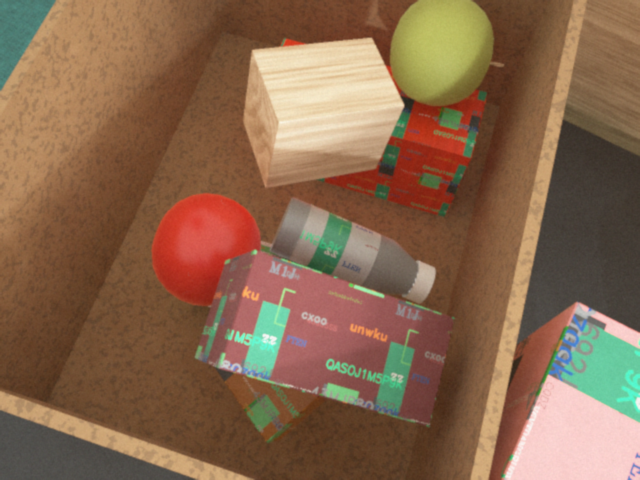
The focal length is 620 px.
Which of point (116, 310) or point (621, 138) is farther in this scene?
point (621, 138)

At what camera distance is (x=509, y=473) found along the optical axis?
28.6cm

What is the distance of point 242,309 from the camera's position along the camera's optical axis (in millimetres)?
315

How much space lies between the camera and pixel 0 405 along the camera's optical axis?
0.28 m

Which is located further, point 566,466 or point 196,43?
point 196,43

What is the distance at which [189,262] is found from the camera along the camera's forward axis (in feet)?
1.31

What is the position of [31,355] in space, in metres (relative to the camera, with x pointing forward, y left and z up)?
(0.449, 0.208, -0.083)

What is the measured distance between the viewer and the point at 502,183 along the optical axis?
43.6 centimetres

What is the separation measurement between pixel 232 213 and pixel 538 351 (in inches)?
8.16

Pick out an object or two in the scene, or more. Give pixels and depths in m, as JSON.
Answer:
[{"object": "block", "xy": [319, 110], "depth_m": 0.385}]

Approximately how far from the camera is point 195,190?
565 mm

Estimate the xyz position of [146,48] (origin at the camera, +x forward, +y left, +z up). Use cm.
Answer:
(48.2, 13.4, 14.8)

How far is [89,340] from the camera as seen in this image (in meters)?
0.51

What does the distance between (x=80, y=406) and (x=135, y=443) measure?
245 mm

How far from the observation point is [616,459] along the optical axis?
0.29 meters

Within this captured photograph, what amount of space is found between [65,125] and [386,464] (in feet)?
1.10

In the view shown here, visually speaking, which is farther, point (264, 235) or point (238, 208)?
point (264, 235)

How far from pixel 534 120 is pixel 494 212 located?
0.242ft
